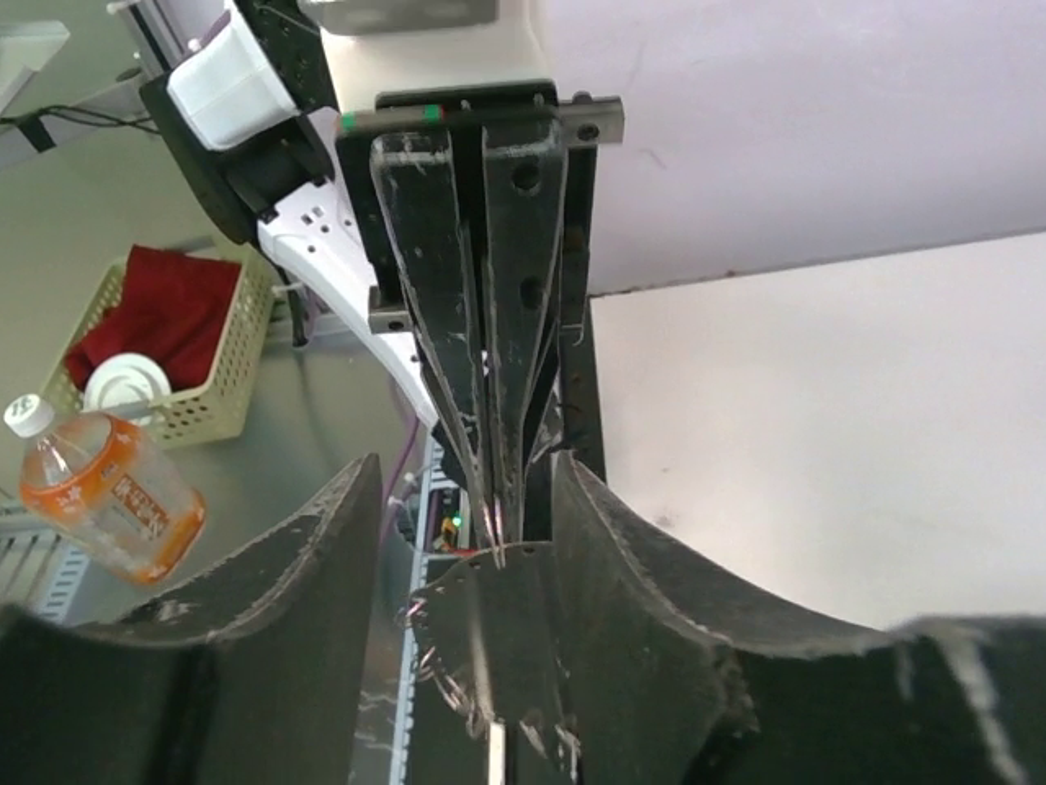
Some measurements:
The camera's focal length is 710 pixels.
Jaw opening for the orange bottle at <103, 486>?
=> Approximately 9.9 centimeters.
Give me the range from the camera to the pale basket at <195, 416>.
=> Approximately 71.2 centimeters.
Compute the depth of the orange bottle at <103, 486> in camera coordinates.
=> Approximately 55.6 centimeters.
